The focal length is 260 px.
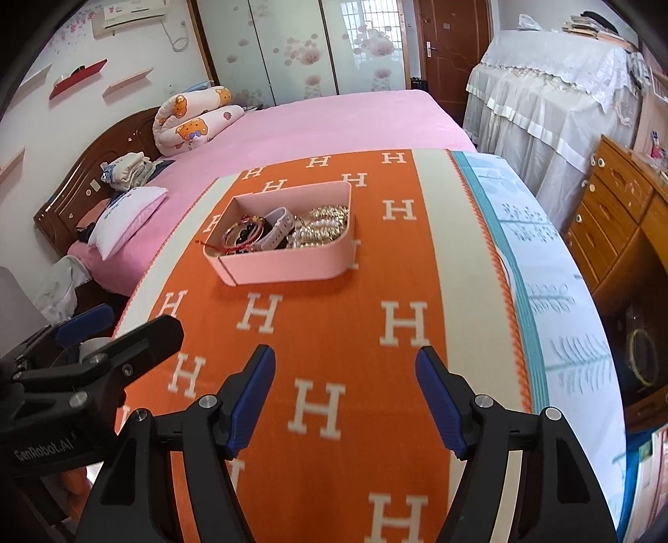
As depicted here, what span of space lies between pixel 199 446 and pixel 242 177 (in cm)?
63.0

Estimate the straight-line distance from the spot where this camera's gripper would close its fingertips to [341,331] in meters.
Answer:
0.147

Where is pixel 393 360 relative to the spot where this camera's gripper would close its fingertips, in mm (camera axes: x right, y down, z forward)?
(47, 37, 118)

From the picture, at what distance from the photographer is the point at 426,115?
3.772 feet

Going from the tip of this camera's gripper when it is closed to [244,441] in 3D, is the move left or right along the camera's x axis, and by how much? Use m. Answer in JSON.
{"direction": "left", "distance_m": 0.033}

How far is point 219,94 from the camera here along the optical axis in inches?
65.82

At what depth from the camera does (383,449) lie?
0.194 metres

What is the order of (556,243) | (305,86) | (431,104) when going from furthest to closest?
1. (305,86)
2. (431,104)
3. (556,243)

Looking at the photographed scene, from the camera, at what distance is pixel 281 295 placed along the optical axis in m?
0.316

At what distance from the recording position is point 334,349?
0.865 ft

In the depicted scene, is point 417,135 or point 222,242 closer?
point 222,242

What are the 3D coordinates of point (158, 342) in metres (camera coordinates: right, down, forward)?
(-0.076, 0.023, 0.083)

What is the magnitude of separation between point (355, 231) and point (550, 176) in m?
1.353

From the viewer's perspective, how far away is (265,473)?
18.9 cm

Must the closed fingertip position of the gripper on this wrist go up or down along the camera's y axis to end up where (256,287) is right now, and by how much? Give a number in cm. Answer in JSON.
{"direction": "up", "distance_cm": 3.6}

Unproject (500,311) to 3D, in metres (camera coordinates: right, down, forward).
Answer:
(0.180, 0.029, 0.259)

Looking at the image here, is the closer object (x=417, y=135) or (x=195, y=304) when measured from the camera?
(x=195, y=304)

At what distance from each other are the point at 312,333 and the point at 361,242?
14.7 cm

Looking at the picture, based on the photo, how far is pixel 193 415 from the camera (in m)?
0.062

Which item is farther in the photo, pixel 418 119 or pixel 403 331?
pixel 418 119

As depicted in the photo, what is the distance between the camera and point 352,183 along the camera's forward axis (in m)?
0.454

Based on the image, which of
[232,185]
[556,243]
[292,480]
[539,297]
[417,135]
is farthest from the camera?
[417,135]

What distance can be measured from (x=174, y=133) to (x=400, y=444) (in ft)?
7.866

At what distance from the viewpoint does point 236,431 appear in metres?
0.064

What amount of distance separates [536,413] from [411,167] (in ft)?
1.561

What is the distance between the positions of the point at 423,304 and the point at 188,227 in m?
0.469

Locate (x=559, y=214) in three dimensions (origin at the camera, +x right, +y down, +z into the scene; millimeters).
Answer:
(1274, -433, 1089)
